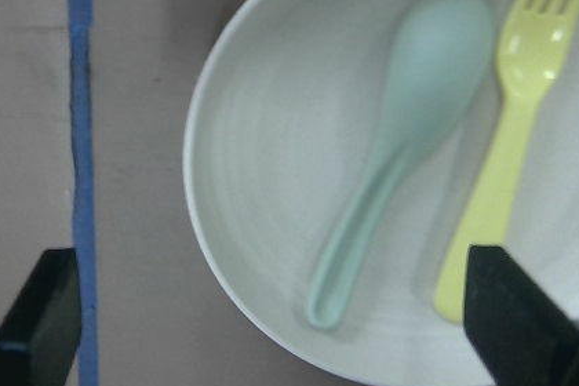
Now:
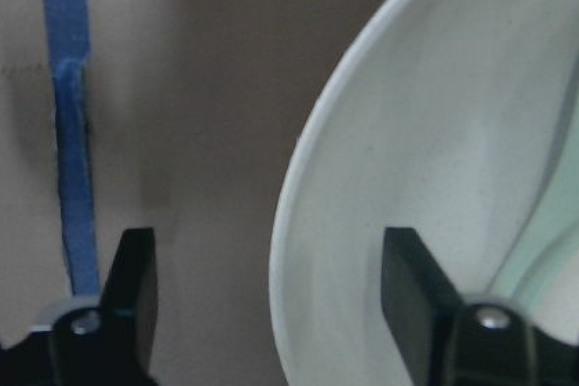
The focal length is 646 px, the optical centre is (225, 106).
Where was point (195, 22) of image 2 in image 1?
[154, 9]
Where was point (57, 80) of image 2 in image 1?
[72, 37]
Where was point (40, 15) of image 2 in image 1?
out of view
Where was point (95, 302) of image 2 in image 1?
on the gripper
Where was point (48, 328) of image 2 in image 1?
on the gripper
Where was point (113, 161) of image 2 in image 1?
[103, 91]
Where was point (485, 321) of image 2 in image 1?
on the gripper
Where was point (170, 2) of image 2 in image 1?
out of view
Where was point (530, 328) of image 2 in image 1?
on the gripper
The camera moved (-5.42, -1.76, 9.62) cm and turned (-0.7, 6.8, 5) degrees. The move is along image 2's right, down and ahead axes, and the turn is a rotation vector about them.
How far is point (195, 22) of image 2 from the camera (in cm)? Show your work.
Same point in image 1: (154, 9)
Lens distortion: small
Corrected for the turn = (154, 9) rotated by (0.7, -6.8, -5) degrees = (66, 9)
Disparity in x = 66 − 195 = -129 px
Pixels from centre = 66 − 225 = -159 px
Depth = (focal length × move right − pixels from centre × move ahead) ÷ disparity = (646 × (-5.42) − (-159) × 9.62) ÷ (-129) = (-3501.32 − (-1529.58)) ÷ (-129) = -1971.74 ÷ (-129) = 15.3 cm
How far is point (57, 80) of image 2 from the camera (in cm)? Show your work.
Same point in image 1: (72, 37)
Lens distortion: small
Corrected for the turn = (72, 37) rotated by (0.7, -6.8, -5) degrees = (-18, 44)
Disparity in x = -18 − 57 = -75 px
Pixels from centre = -18 − 225 = -243 px
Depth = (focal length × move right − pixels from centre × move ahead) ÷ disparity = (646 × (-5.42) − (-243) × 9.62) ÷ (-75) = (-3501.32 − (-2337.66)) ÷ (-75) = -1163.66 ÷ (-75) = 15.5 cm
